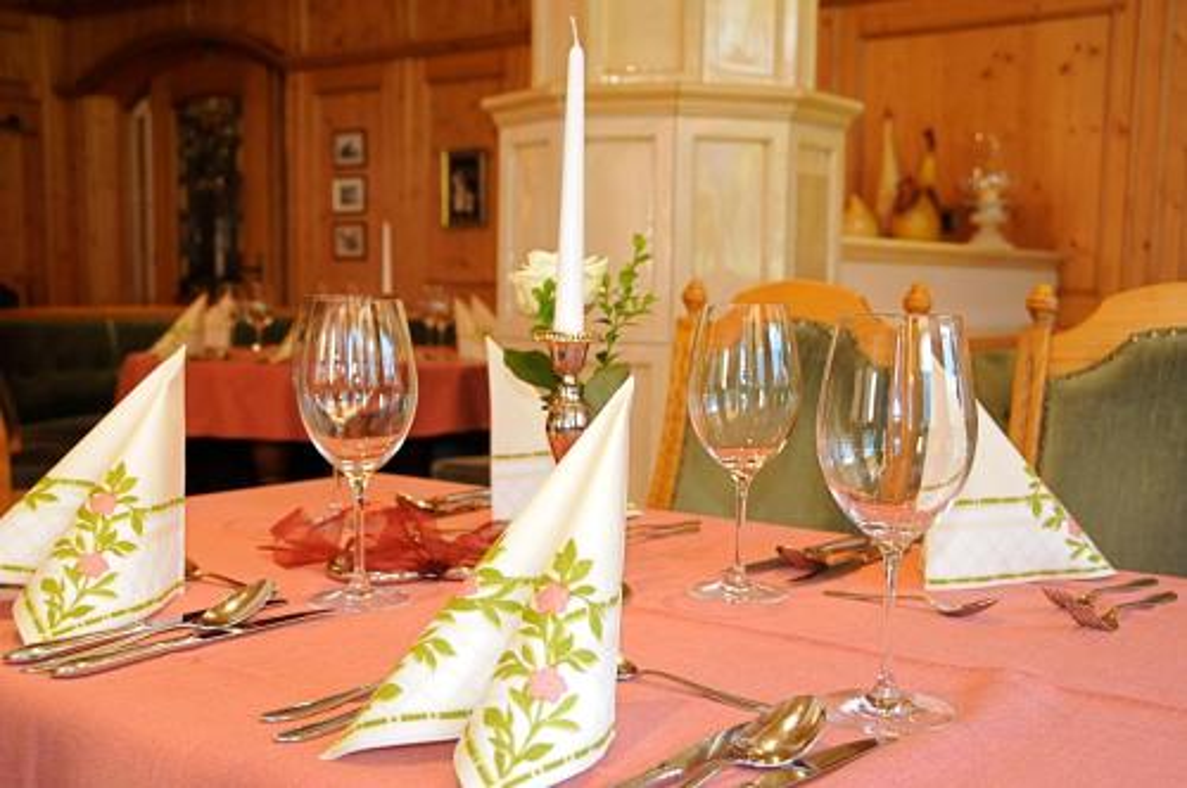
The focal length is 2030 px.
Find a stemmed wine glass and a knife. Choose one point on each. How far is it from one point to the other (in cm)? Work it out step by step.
Stemmed wine glass: pixel (893, 466), depth ≈ 118.6 cm
Knife: pixel (179, 644), depth ≈ 128.6 cm
Difference in the image plane ≈ 45.3 cm
Depth difference = 128.6 - 118.6 = 10.0 cm
Straight-line distance = √(difference in the image plane² + depth difference²) = √(45.3² + 10.0²) = 46.4 cm
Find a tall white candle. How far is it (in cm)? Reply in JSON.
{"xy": [573, 200], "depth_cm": 130.6}
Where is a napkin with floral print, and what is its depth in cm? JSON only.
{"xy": [513, 437], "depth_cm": 165.1}
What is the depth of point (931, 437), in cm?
117.6
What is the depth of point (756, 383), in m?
1.448
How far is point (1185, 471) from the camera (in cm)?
189.4
